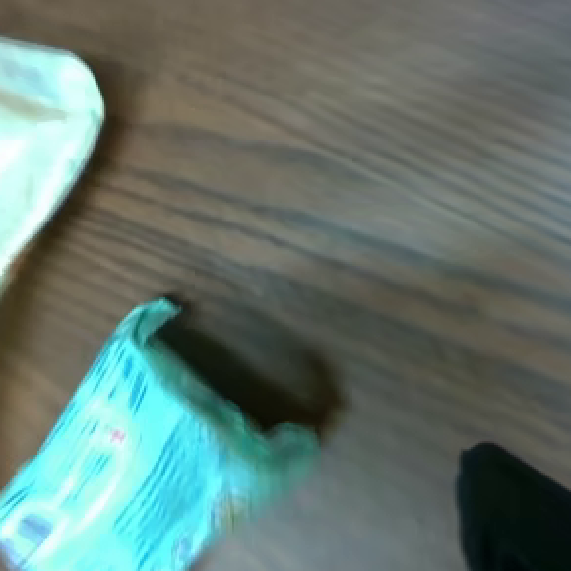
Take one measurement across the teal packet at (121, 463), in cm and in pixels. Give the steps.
Actual size ≈ 6.2 cm
Opposite edges: (64, 411), (208, 543)
Size in pixels = √((208 - 64)² + (543 - 411)²) = 195 px
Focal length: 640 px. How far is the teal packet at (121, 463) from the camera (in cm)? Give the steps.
Distance from the camera = focal length · actual size / size in pixels = 640 · 6.2 / 195 = 20.3 cm
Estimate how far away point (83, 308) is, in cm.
23.3
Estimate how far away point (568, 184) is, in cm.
17.2
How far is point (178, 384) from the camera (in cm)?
18.6
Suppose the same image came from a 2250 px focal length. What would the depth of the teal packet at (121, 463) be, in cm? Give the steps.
Distance from the camera = focal length · actual size / size in pixels = 2250 · 6.2 / 195 = 71.5 cm
